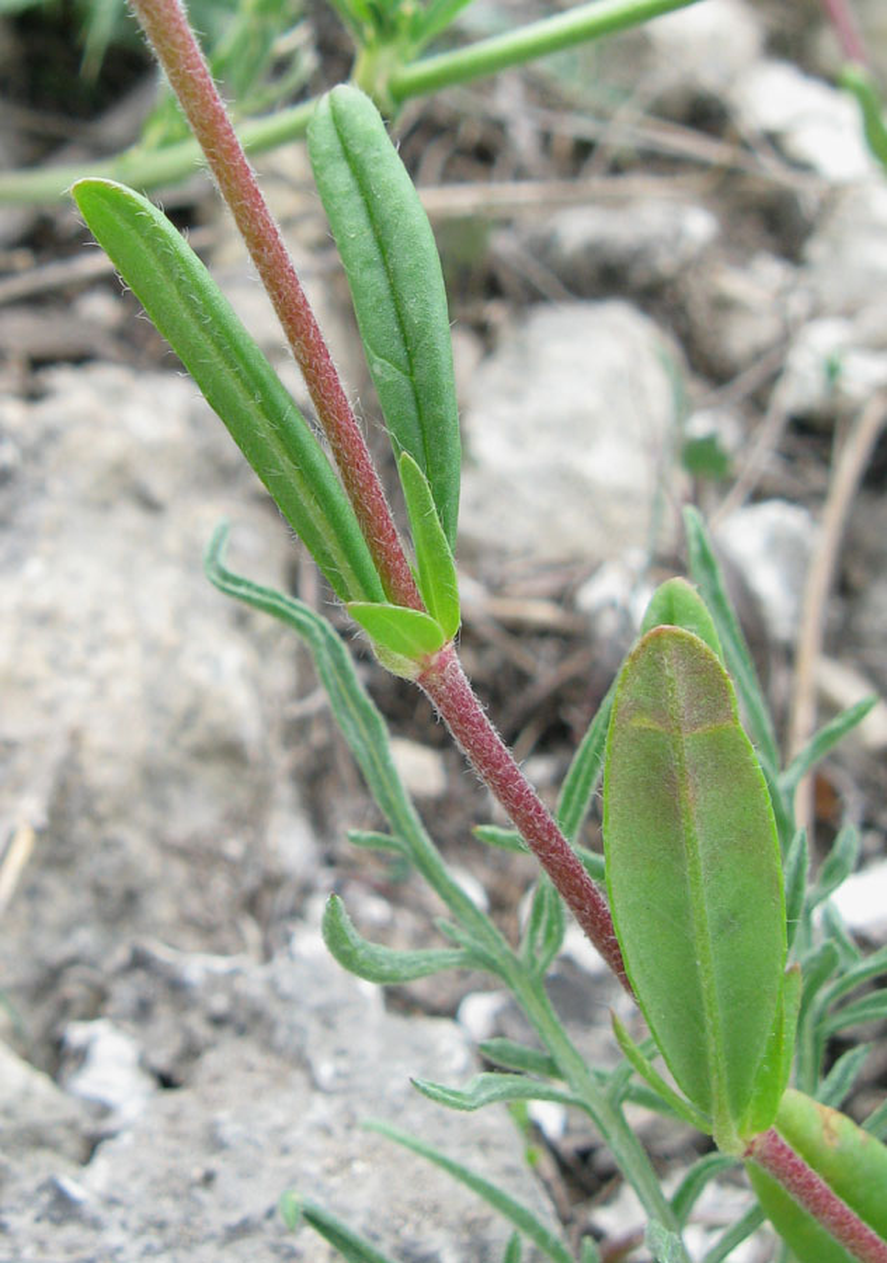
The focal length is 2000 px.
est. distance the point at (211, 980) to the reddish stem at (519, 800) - 7 centimeters
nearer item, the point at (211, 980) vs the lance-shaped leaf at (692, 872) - the lance-shaped leaf at (692, 872)
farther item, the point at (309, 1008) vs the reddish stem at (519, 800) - the point at (309, 1008)
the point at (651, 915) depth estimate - 12 centimeters
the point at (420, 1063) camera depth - 18 centimeters
